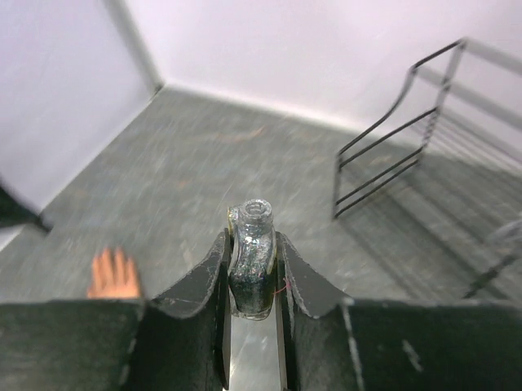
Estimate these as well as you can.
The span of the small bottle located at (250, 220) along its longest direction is 4 cm.
